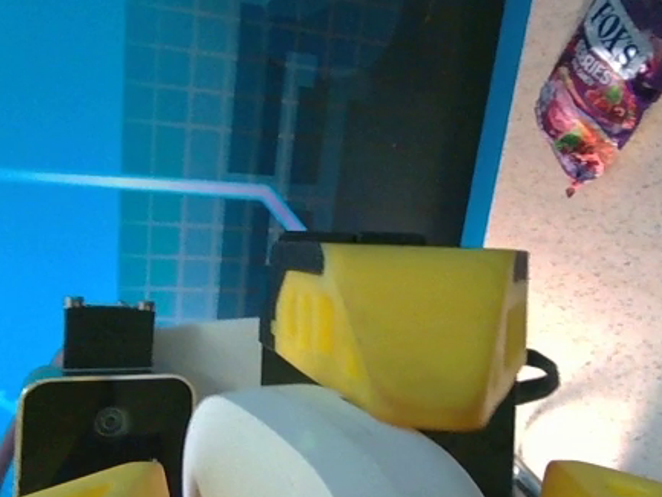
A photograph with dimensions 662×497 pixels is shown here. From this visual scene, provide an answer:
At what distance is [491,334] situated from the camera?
9.1 cm

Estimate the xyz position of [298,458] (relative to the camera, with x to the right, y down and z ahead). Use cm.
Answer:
(-0.4, 2.6, 7.3)

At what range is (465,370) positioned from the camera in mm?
86

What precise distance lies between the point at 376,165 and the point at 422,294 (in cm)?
62.5

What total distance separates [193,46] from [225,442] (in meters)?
0.594

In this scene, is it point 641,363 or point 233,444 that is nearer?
point 233,444

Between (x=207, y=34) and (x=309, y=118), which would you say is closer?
(x=207, y=34)

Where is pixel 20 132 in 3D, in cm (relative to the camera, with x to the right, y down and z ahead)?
(-30.5, -11.4, 59.6)

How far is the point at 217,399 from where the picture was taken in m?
0.091

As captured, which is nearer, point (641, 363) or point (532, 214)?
point (641, 363)

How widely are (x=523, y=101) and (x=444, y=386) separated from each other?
2.009 ft

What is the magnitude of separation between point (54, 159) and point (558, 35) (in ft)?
1.702

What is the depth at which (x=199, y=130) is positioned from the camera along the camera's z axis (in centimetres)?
64.4

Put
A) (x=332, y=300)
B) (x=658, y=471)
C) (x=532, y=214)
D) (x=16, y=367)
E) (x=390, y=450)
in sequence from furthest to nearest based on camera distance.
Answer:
(x=16, y=367) > (x=532, y=214) > (x=658, y=471) > (x=332, y=300) > (x=390, y=450)

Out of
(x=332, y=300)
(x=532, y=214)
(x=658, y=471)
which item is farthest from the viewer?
(x=532, y=214)

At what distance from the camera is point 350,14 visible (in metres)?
0.654

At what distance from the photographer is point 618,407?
19.16 inches

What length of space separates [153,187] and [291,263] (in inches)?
21.80

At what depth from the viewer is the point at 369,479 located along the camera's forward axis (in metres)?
0.069

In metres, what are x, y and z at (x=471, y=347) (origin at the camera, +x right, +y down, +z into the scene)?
(0.021, 0.015, 0.088)

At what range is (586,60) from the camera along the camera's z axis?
487 mm

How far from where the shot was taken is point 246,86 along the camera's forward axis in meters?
0.644

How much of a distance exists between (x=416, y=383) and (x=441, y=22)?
67.0cm
